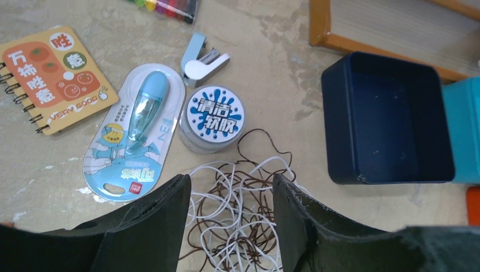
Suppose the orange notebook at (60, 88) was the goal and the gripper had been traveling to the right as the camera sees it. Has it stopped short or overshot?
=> overshot
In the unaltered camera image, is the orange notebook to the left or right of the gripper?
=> left
